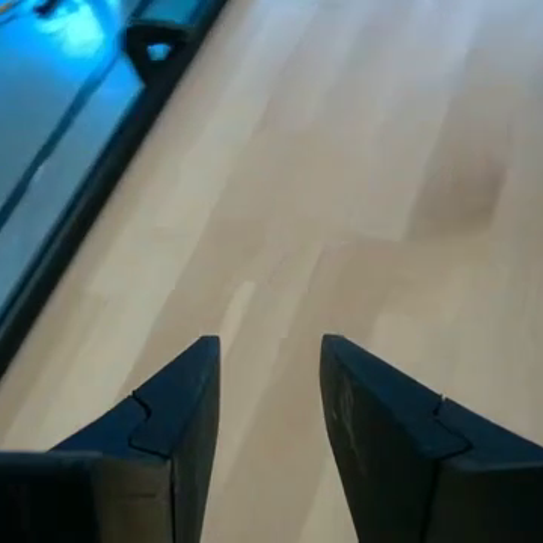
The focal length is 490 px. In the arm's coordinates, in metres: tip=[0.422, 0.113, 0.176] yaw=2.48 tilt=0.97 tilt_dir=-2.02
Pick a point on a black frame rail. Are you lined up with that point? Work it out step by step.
Black frame rail: at (76, 227)
Going straight down, the gripper lands at: (350, 499)
Error right in the image ~ -0.190 m
Error up in the image ~ 0.210 m
Image right, in the arm's axes = (cos(yaw), sin(yaw)) = (cos(2.48), sin(2.48)) = (-0.789, 0.614)
Image up, in the arm's axes = (-sin(yaw), cos(yaw)) = (-0.614, -0.789)
Move = error right * image right + error up * image up = -0.190 * (-0.789, 0.614) + 0.210 * (-0.614, -0.789) = (0.021, -0.282) m
Goal = tip + move = (0.422, 0.113) + (0.021, -0.282) = (0.443, -0.169) m
Distance to move = sqrt(0.021**2 + (-0.282)**2) = 0.283 m
Lined up (within 0.02 m)? 0.283 >= 0.02, so no
